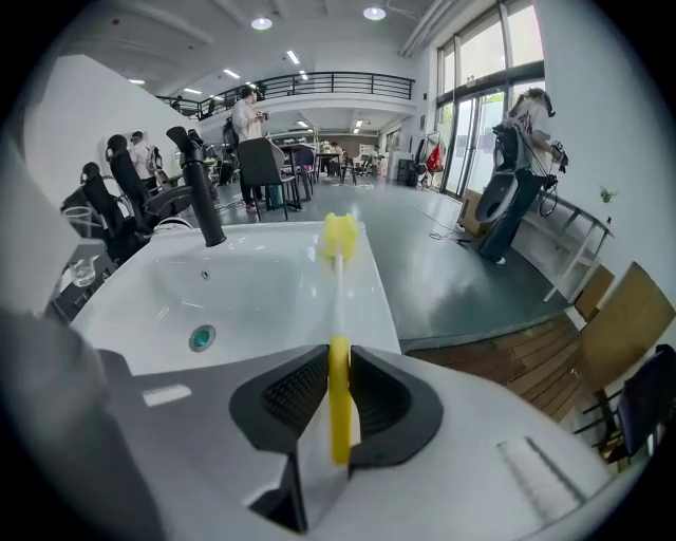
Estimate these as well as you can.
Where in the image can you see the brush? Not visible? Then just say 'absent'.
(339, 397)
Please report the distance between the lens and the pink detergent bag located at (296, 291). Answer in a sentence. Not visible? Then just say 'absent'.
absent
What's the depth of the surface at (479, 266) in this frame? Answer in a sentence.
The camera is 43.1 inches from the surface at (479, 266).
